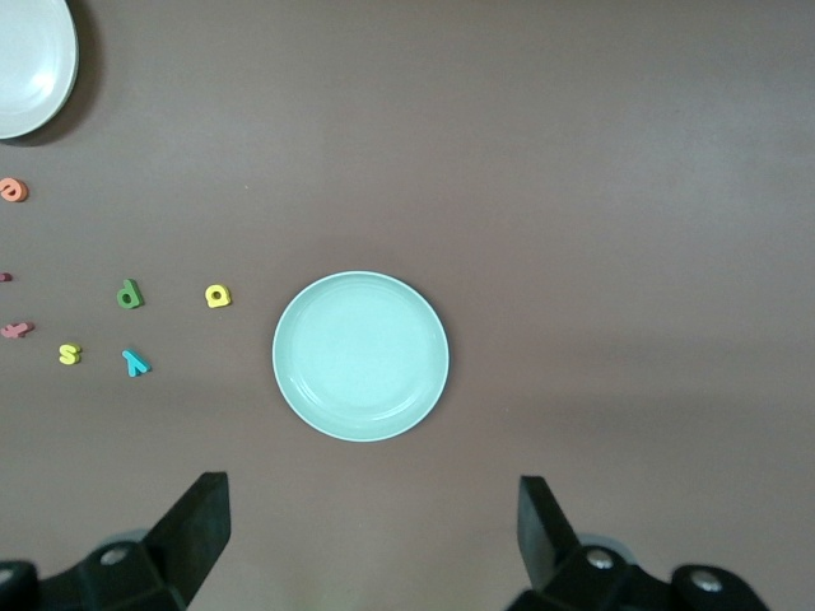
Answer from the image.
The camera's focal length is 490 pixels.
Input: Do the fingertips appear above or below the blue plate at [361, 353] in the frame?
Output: The fingertips appear below the blue plate at [361, 353] in the frame.
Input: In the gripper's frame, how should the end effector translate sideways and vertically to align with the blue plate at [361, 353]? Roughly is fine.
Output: Move the gripper 43 mm left and 40 mm down.
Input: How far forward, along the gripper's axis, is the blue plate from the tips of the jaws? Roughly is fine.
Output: Still 407 mm.
